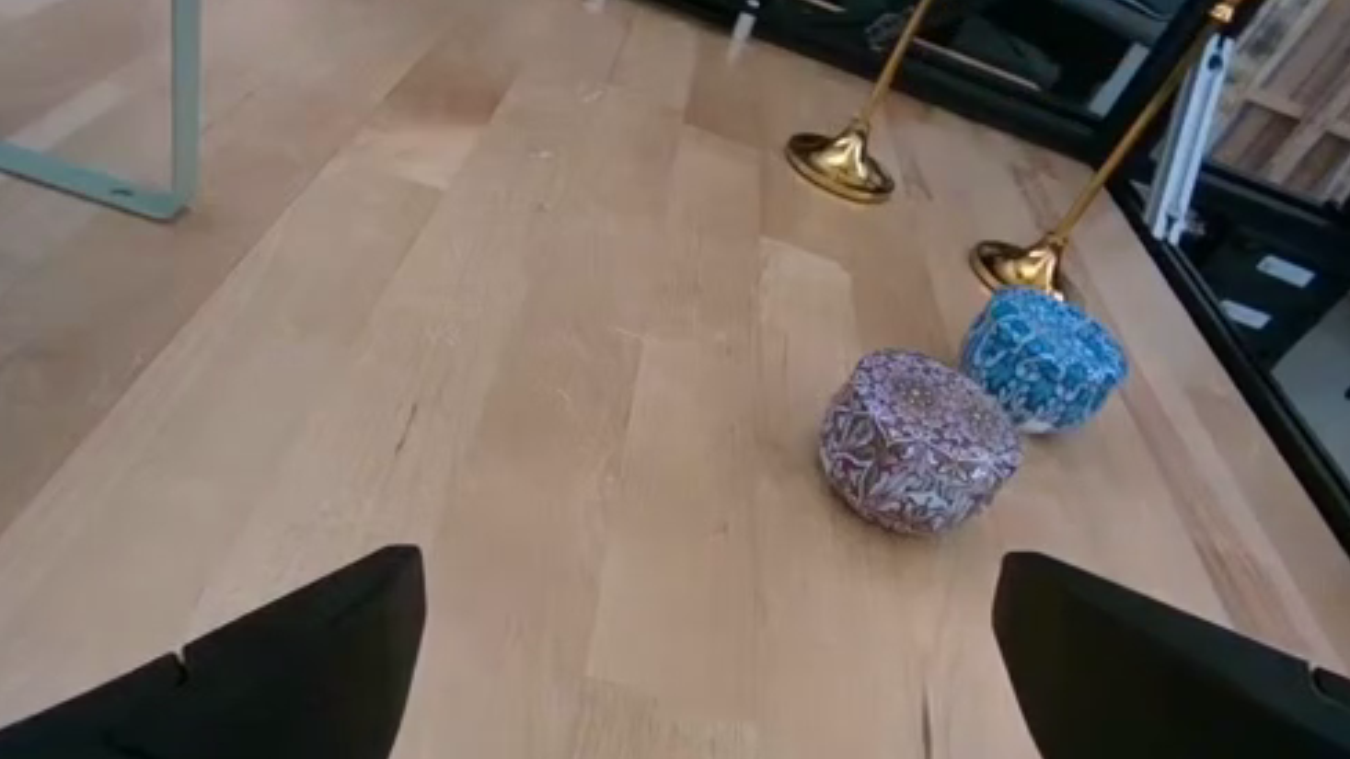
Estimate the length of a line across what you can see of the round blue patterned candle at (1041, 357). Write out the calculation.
Real size ≈ 6.2 cm
Endpoints: (988, 304), (1094, 409)
Size in pixels = √((1094 − 988)² + (409 − 304)²) = 149 px
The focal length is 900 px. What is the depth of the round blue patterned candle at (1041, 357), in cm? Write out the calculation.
Depth = focal length × real size ÷ size in pixels = 900 × 6.2 ÷ 149 = 37.4 cm
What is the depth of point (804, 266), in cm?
43.4
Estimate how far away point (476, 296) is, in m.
0.333
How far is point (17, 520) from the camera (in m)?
0.212
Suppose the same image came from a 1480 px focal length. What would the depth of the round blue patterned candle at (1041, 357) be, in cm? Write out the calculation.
Depth = focal length × real size ÷ size in pixels = 1480 × 6.2 ÷ 149 = 61.6 cm
